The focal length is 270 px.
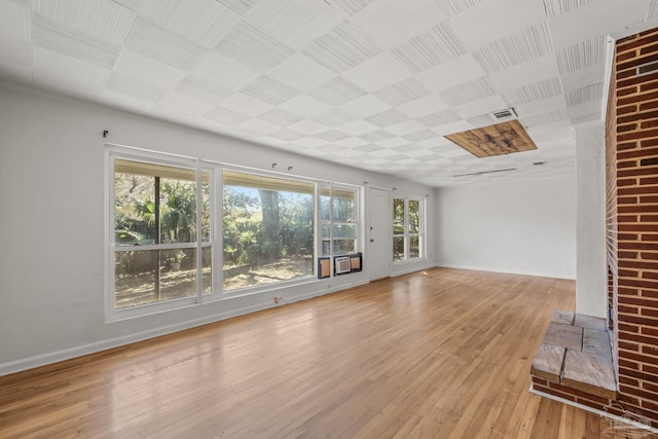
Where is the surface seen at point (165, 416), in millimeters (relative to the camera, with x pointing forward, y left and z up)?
(1897, 1141, -1374)

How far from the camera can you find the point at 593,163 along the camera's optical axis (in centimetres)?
331

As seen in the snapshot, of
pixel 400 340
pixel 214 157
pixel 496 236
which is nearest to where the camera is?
pixel 400 340

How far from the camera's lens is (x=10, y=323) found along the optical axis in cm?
247

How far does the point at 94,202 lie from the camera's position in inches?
115

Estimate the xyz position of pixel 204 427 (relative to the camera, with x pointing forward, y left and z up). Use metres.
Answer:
(1.79, 0.82, -1.37)

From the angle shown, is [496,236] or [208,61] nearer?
[208,61]

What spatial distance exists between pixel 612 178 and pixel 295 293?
13.9 ft

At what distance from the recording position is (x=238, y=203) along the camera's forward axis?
4.24 m

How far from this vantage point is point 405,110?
3.05 meters

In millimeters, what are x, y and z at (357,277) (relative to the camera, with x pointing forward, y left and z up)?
(6098, -632, -1288)

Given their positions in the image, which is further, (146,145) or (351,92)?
(146,145)

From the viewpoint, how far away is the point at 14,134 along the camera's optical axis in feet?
8.25

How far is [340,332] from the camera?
339cm

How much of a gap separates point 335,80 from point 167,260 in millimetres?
2982

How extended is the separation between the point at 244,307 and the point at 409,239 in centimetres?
535

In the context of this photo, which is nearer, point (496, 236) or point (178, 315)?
point (178, 315)

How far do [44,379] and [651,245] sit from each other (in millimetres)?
4722

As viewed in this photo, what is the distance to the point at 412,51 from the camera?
2.05 metres

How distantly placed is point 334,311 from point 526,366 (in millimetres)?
2465

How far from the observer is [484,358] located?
2730 mm

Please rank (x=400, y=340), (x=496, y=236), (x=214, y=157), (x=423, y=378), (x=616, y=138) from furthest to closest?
(x=496, y=236) → (x=214, y=157) → (x=400, y=340) → (x=423, y=378) → (x=616, y=138)

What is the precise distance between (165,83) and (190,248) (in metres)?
2.06
